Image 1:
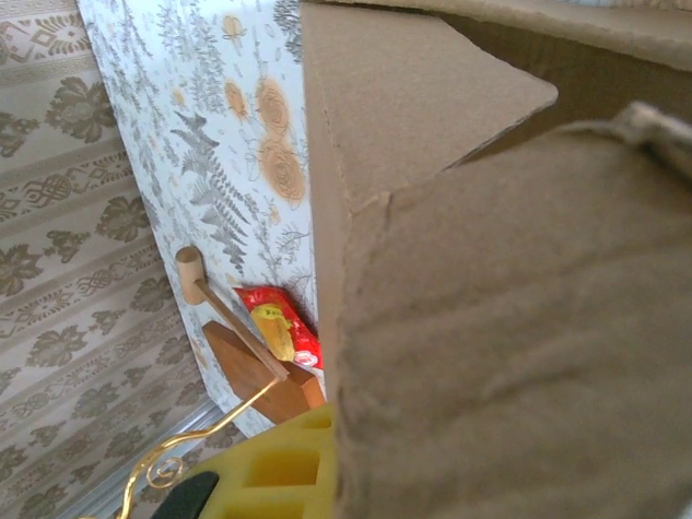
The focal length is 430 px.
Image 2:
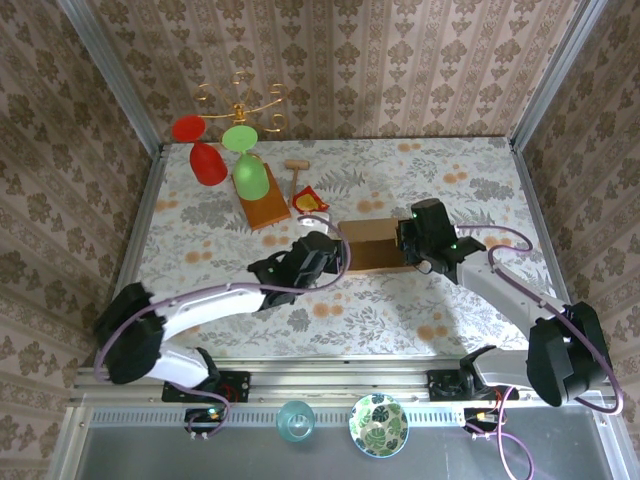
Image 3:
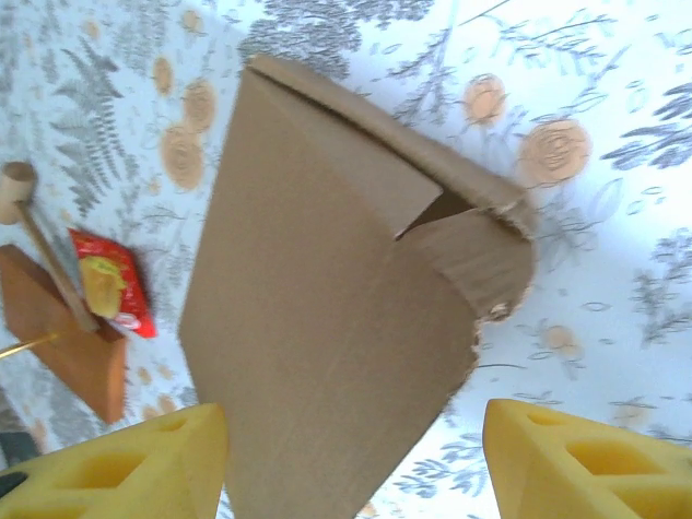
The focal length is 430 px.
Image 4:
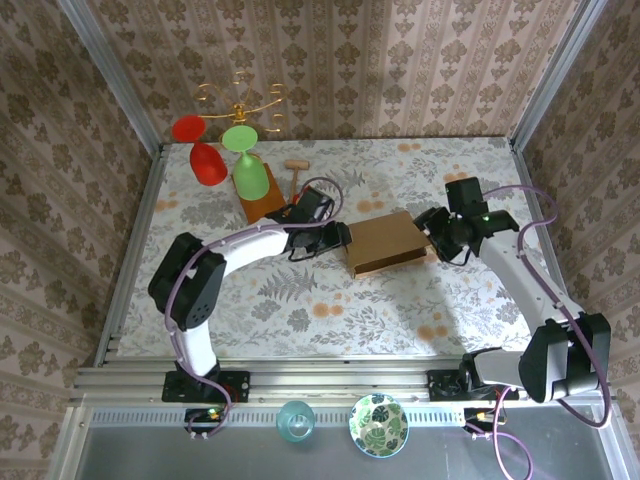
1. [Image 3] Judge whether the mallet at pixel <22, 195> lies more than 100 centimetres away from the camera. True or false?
False
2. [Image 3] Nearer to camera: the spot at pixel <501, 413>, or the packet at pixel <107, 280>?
spot at pixel <501, 413>
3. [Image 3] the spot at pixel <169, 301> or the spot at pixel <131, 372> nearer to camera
spot at pixel <169, 301>
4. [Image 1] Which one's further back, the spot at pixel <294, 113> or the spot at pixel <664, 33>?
spot at pixel <294, 113>
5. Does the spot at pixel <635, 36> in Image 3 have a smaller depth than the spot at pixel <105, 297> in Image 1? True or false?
True
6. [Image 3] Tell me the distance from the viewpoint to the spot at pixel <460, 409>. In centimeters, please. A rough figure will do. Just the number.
25
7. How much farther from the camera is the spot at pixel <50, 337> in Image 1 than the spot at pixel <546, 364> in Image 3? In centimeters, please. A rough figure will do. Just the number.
33
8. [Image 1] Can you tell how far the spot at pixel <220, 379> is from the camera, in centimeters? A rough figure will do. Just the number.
70
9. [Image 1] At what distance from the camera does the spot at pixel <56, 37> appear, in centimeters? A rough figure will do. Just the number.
39
